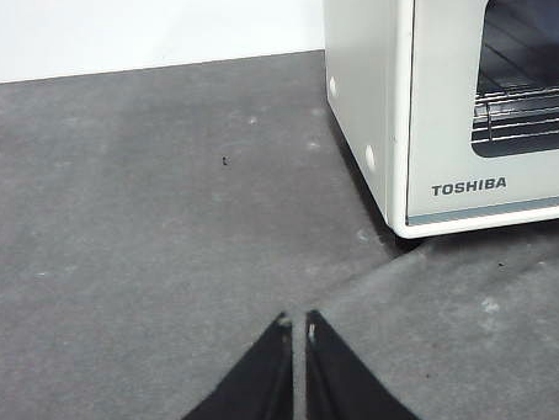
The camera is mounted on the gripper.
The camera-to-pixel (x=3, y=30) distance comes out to 65 cm.
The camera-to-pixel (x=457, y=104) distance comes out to 27 cm.
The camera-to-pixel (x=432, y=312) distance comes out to 30 cm.
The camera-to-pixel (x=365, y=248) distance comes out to 35 cm.
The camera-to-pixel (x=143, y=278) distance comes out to 34 cm.
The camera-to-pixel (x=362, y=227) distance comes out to 37 cm.
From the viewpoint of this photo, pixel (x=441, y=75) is 26 cm away.
